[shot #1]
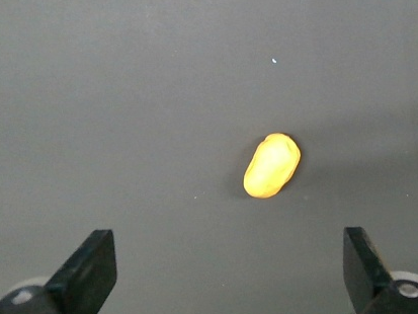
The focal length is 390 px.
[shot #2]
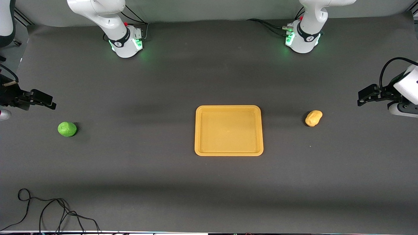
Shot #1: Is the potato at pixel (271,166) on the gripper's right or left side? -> right
